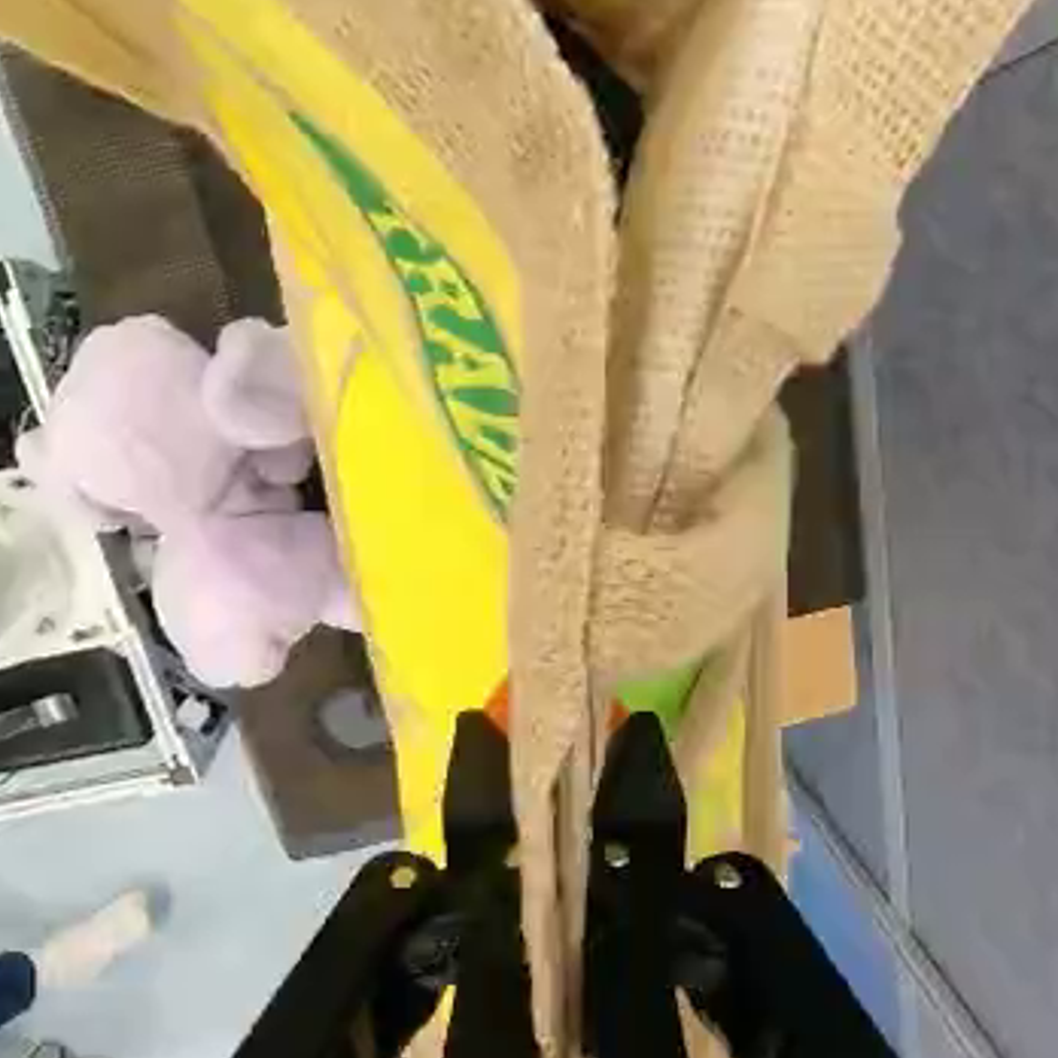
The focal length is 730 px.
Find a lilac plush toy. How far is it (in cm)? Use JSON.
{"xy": [171, 439], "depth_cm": 44.1}
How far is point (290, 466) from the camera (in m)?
0.546
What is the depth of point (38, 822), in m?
1.347
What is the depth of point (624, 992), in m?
0.105
